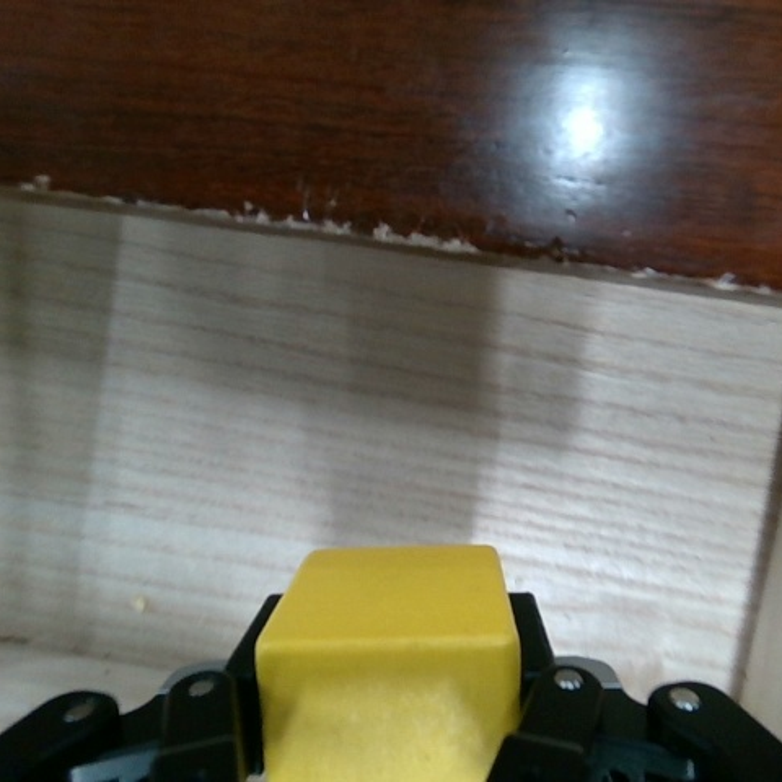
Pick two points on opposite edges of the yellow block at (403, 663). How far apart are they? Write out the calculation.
True span ≈ 4.8 cm
Endpoints: (256, 663), (518, 663)
Apparent span = 518 − 256 = 262 px
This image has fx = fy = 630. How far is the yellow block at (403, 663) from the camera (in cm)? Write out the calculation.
Distance from the camera = focal length × true span ÷ apparent span = 630 × 4.8 ÷ 262 = 11.5 cm
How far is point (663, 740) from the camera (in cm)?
10.1
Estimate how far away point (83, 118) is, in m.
0.129
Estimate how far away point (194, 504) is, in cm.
21.8
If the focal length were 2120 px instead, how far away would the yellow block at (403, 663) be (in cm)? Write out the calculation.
Distance from the camera = focal length × true span ÷ apparent span = 2120 × 4.8 ÷ 262 = 38.8 cm
